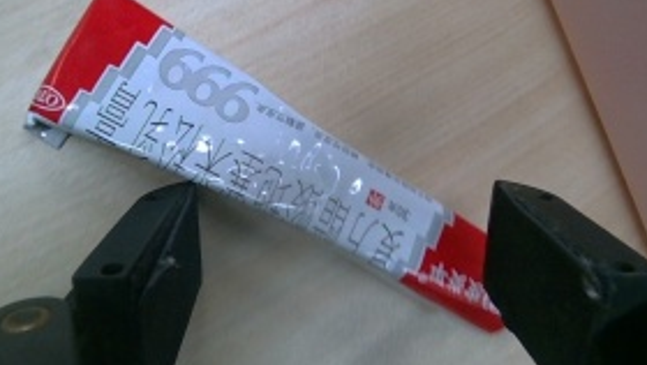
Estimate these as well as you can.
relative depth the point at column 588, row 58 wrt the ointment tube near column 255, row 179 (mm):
38
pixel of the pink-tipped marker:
Pink-tipped marker not visible.
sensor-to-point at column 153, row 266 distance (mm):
71
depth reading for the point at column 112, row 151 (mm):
103
